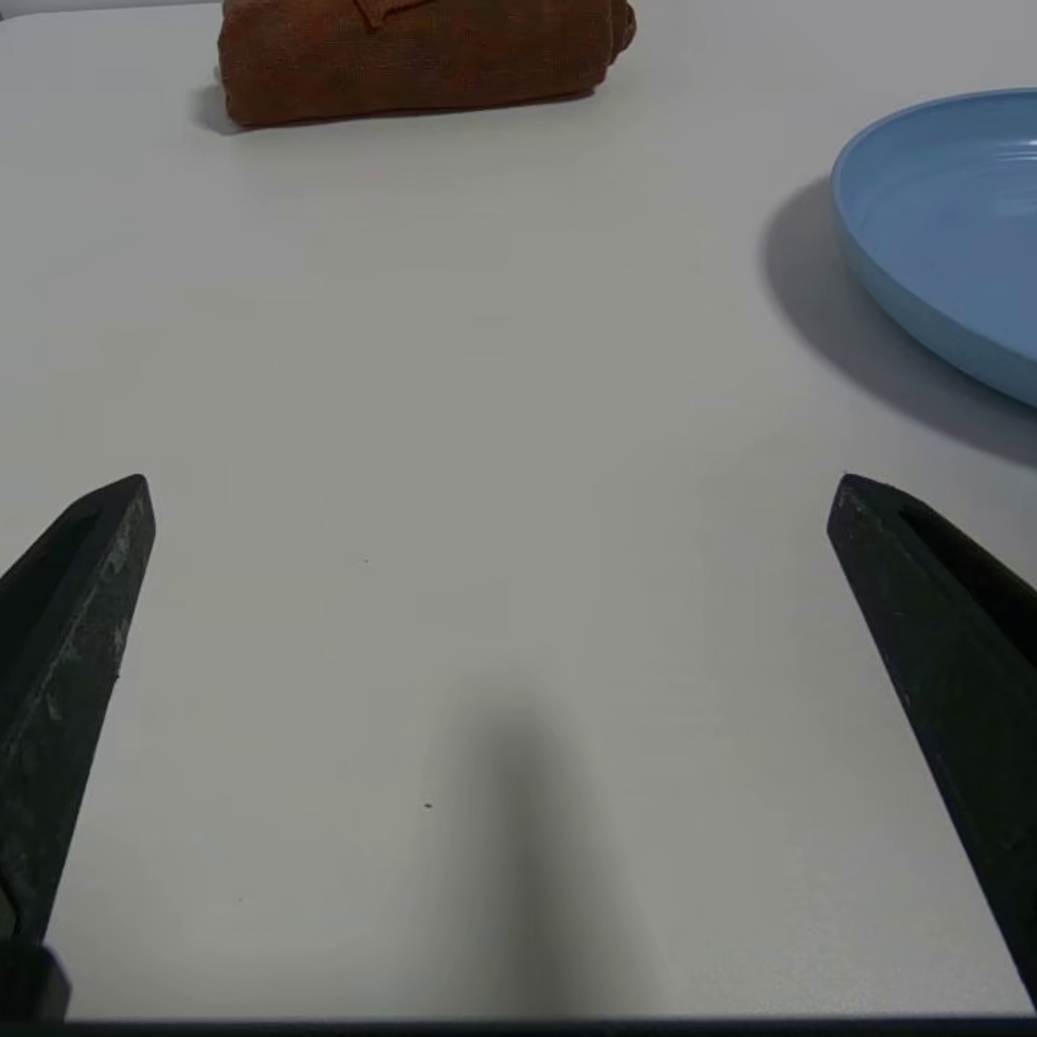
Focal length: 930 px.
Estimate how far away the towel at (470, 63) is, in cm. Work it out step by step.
True span ≈ 16.8 cm
Endpoints: (219, 63), (609, 63)
Span in pixels = 609 − 219 = 390 px
Depth = focal length × true span ÷ span in pixels = 930 × 16.8 ÷ 390 = 40.1 cm
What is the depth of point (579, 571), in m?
0.23
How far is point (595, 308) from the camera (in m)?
0.30
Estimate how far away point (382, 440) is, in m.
0.26
